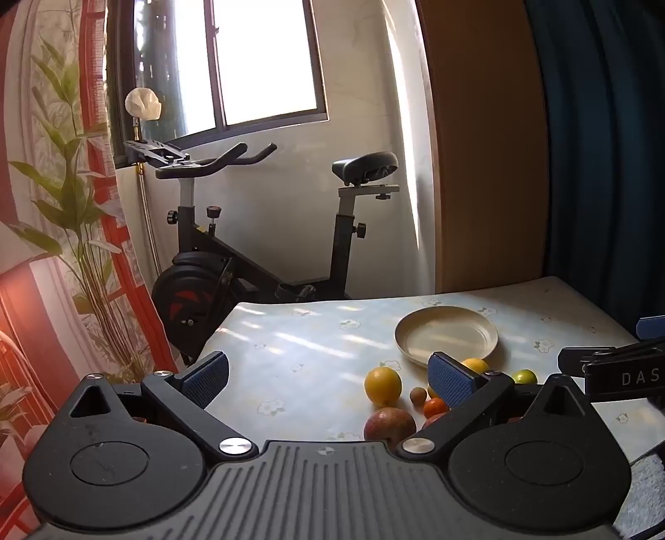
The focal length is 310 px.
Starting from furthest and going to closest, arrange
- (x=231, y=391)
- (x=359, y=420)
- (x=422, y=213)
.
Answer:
(x=422, y=213) > (x=231, y=391) > (x=359, y=420)

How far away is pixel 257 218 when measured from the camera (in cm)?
134.4

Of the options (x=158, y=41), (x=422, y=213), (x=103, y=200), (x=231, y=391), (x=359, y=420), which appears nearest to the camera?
(x=359, y=420)

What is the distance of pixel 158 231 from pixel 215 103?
0.678 m

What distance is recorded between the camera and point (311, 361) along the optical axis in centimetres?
57.0

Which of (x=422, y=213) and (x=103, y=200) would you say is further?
(x=422, y=213)

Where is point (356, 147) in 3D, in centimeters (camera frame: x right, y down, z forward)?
(11.9, -55.1, 120.1)

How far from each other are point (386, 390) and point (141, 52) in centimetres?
189.9

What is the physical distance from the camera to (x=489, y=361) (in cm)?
48.5

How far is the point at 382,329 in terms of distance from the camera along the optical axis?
636mm

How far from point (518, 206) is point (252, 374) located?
73.3 centimetres

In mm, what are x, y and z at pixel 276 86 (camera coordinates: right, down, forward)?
(-235, -896, 1220)

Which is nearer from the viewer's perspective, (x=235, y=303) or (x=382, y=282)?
(x=235, y=303)

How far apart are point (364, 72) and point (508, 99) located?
28.10 inches

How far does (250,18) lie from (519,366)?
5.455 ft

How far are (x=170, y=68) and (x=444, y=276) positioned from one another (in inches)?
62.16

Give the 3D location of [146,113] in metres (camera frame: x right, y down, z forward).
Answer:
(-0.871, -0.806, 1.150)

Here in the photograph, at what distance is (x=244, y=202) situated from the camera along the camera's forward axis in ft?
4.318

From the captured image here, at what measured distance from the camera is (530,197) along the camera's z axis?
0.655 meters

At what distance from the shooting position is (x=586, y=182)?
1.807 ft

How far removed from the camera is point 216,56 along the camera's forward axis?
1129 millimetres

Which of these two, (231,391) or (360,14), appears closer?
(231,391)

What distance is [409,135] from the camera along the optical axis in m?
0.930
